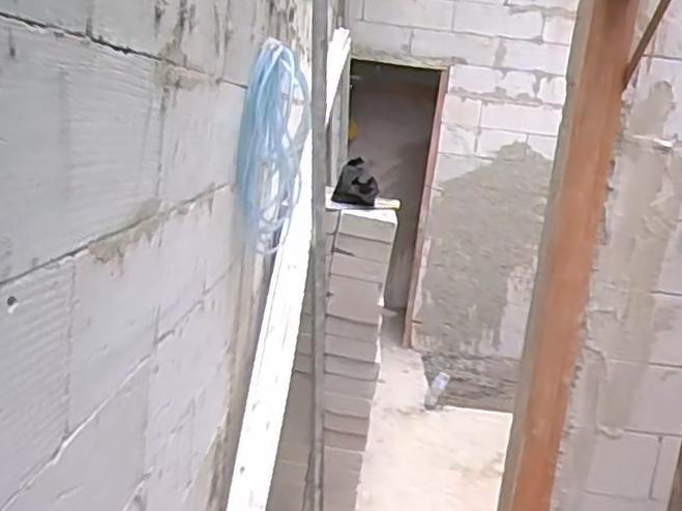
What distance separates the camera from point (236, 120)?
1.406 m

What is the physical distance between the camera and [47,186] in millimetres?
595

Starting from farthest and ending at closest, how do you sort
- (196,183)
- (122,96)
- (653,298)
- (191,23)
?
(653,298) → (196,183) → (191,23) → (122,96)

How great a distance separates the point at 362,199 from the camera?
2.437m

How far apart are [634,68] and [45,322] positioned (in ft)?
4.891

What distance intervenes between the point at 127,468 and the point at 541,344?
1.178 meters

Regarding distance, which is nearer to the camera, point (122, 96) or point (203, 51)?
point (122, 96)

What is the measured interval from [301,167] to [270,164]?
30.7 centimetres

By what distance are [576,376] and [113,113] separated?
152.3 cm

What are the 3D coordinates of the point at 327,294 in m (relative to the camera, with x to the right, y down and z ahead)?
(-0.045, 0.133, 2.347)

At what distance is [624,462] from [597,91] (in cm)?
106.2

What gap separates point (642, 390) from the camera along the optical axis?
1878 mm

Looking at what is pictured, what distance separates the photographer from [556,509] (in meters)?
1.968

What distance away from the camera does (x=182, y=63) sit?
960 millimetres

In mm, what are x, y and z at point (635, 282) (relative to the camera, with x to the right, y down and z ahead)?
(801, 75, 1821)

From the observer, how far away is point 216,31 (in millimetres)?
1141

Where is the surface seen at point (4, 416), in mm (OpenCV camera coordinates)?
(-279, 134, 581)

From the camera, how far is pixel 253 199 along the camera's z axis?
169.4 centimetres

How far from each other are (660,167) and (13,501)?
166.1cm

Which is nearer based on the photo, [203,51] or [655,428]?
[203,51]

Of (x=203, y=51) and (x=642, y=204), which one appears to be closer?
(x=203, y=51)

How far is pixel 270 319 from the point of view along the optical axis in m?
1.996

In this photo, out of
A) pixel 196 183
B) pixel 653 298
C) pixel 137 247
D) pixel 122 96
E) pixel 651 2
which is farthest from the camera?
pixel 653 298
